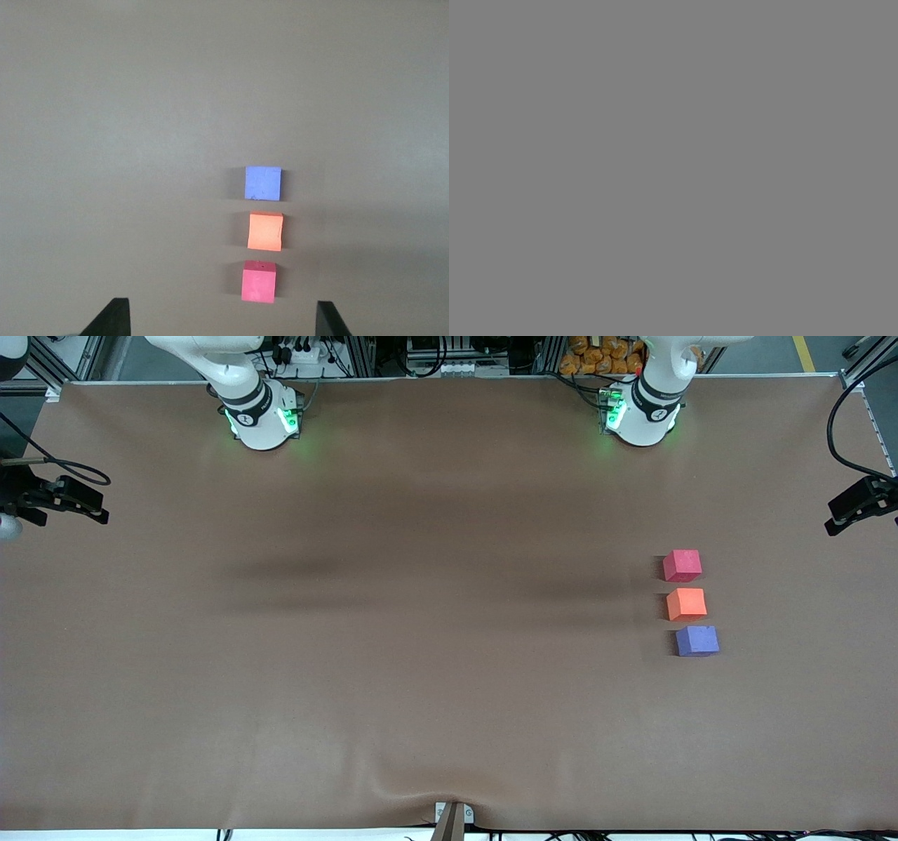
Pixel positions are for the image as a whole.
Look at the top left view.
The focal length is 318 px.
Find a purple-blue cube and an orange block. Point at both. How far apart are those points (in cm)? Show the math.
Purple-blue cube: at (261, 183), depth: about 56.1 cm
Orange block: at (265, 232), depth: about 57.1 cm
Difference across the image: about 8.8 cm
Depth difference = 57.1 - 56.1 = 1.0 cm
Straight-line distance = sqrt(difference across the image^2 + depth difference^2) = sqrt(8.8^2 + 1.0^2) = 8.9 cm
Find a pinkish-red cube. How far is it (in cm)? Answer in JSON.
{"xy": [259, 282], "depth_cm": 57.8}
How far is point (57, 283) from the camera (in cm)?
66.4
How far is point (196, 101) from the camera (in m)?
0.61
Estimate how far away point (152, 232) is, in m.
0.64
